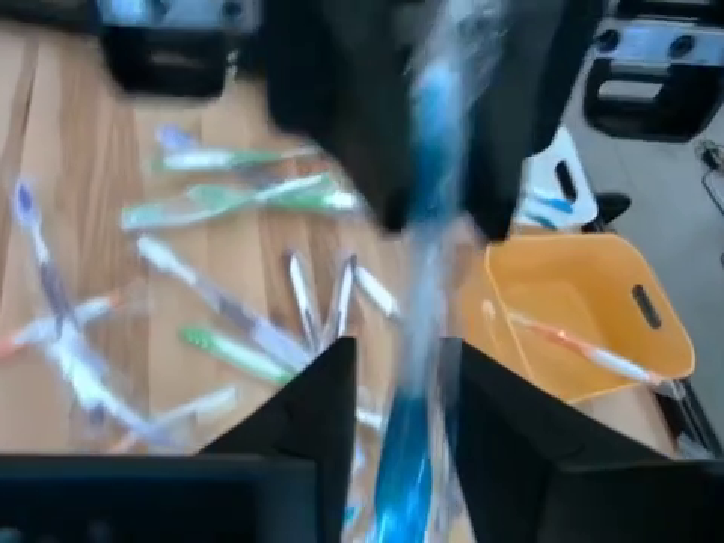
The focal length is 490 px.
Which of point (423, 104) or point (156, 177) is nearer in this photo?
point (423, 104)

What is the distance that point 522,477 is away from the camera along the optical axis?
65mm

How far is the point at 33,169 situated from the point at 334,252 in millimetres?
243

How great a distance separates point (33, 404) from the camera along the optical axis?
0.957ft

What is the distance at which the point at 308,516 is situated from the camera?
5.4 centimetres

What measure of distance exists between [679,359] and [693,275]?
225.3 centimetres

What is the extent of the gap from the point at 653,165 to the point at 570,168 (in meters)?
2.600

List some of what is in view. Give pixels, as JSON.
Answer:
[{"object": "blue toothbrush", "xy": [429, 275]}]

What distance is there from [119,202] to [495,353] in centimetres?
32.1

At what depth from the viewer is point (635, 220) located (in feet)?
7.724

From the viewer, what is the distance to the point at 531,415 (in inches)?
2.75

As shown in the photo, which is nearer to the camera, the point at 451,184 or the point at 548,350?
the point at 451,184

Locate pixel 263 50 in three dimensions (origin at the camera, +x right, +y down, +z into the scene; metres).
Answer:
(-0.025, -0.056, 0.123)

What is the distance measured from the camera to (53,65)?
0.419 meters

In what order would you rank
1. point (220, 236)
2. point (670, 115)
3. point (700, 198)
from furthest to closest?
point (700, 198) > point (220, 236) > point (670, 115)

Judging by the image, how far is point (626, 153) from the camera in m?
2.636

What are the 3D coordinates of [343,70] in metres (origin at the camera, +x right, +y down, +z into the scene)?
(-0.004, -0.038, 0.092)

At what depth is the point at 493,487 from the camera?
0.075 m
